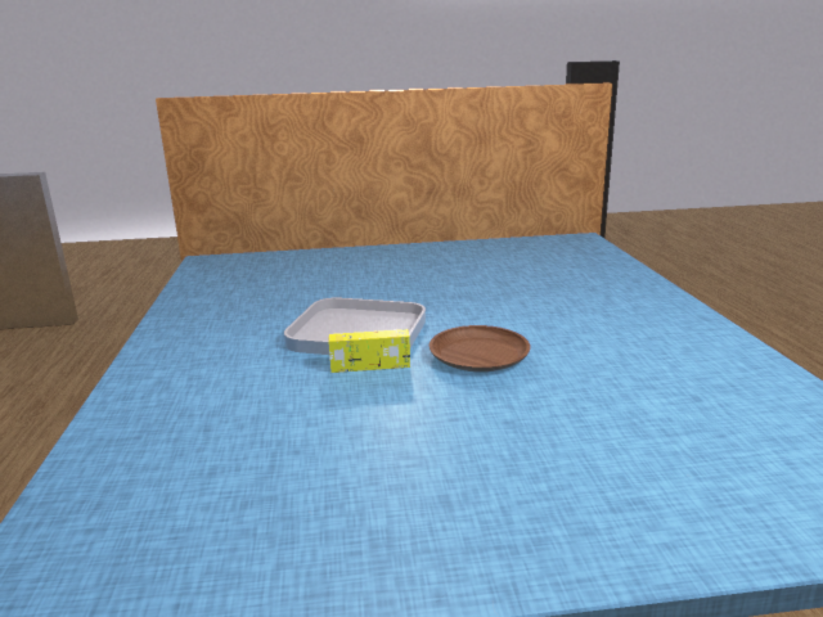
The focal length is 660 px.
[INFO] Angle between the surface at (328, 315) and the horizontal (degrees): 1°
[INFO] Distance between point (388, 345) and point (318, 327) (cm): 19 centimeters
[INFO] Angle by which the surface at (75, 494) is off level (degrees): 0°
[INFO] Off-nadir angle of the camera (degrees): 69°
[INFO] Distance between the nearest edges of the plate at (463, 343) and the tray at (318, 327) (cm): 3 centimeters
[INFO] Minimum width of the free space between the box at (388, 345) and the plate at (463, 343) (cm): 3 centimeters
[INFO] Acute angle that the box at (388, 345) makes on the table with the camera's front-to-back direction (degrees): 85°
